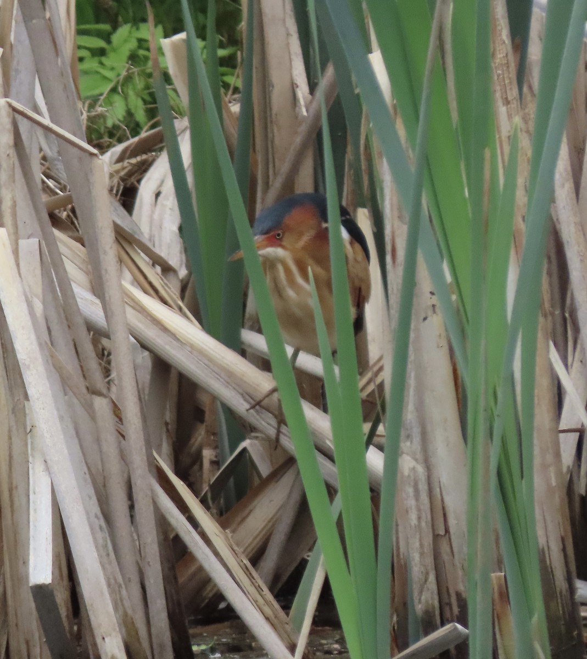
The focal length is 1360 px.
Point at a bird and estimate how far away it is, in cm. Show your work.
Pixel: (302, 253)
Endpoints: (294, 195), (333, 352)
Size in pixels = sqrt((333 - 294)^2 + (352 - 195)^2) = 162 px
Physical size: about 16.0 cm
Depth = focal length * physical size / size in pixels = 1360 * 16.0 / 162 = 134.3 cm
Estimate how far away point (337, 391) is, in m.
0.811
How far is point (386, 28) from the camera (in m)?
0.795
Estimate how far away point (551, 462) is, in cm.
91.7
